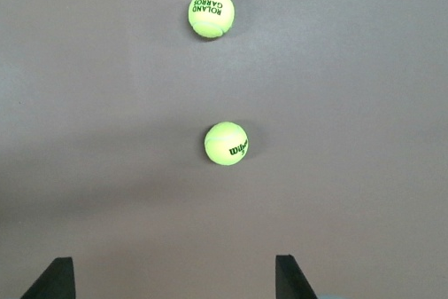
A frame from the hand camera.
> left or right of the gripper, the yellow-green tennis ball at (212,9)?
Right.
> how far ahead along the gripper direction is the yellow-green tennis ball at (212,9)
Around 33.9 cm to go.
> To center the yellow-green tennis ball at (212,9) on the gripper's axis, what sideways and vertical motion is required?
It's 3.4 cm right and 20.0 cm up in the gripper's frame.
